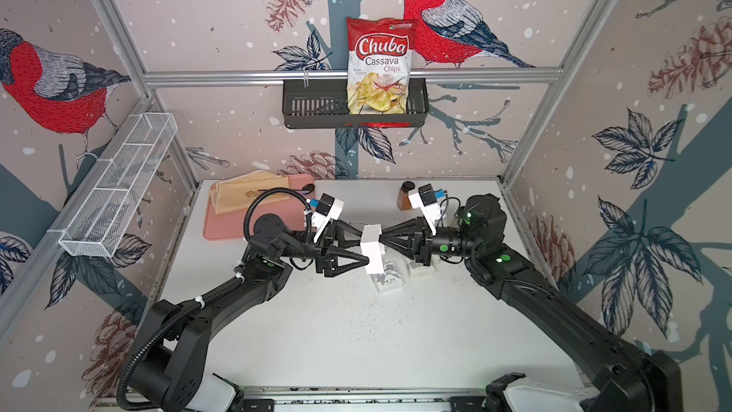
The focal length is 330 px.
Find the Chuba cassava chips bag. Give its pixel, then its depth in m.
(380, 53), 0.843 m
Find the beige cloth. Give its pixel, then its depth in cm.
(238, 191), 119.5 cm
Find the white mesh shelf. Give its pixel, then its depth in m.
(91, 231), 0.704 m
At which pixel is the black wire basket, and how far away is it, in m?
(305, 106), 1.077 m
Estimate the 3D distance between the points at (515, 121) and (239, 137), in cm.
92.0
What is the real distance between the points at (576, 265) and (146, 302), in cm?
124.0
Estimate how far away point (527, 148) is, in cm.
113.8
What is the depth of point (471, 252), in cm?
58.7
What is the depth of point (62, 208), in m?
0.68
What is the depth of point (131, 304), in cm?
91.1
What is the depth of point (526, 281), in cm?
53.6
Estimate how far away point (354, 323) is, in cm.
89.0
